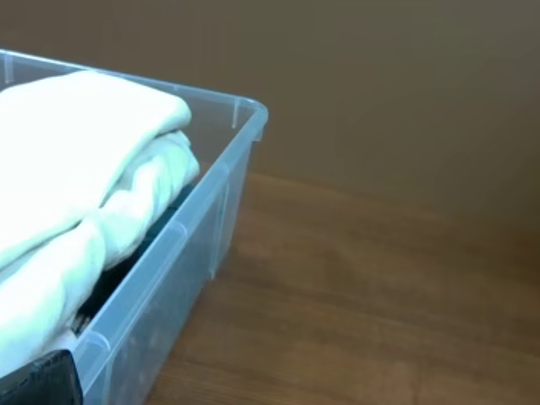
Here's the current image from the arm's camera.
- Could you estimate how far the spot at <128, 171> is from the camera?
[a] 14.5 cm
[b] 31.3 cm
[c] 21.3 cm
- [b]
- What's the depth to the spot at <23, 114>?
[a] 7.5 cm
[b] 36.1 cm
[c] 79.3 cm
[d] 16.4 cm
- [b]
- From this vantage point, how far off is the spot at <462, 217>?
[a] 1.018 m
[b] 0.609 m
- [b]
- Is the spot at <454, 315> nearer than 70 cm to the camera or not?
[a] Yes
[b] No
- [a]
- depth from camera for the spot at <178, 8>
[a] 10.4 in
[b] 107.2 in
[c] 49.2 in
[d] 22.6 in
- [d]
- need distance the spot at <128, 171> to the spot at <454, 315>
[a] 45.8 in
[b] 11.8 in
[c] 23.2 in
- [b]
